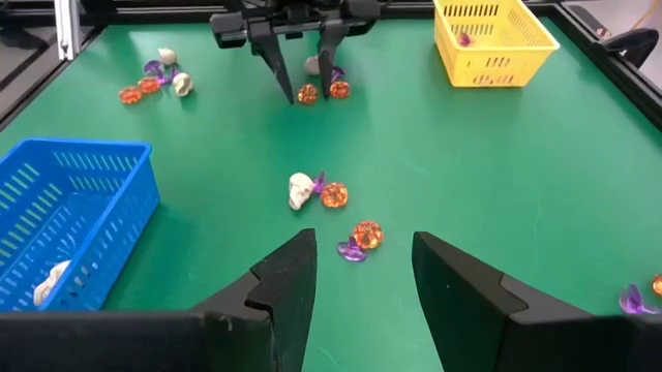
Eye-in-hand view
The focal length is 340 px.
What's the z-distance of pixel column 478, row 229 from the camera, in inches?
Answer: About 11.0 in.
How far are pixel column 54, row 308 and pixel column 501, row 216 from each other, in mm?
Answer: I get 323 mm.
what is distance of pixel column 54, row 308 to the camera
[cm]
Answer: 18.8 cm.
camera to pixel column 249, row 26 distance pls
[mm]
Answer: Maybe 356 mm.
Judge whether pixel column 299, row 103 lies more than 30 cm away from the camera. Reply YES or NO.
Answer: YES
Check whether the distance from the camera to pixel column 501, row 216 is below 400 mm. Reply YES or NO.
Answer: YES
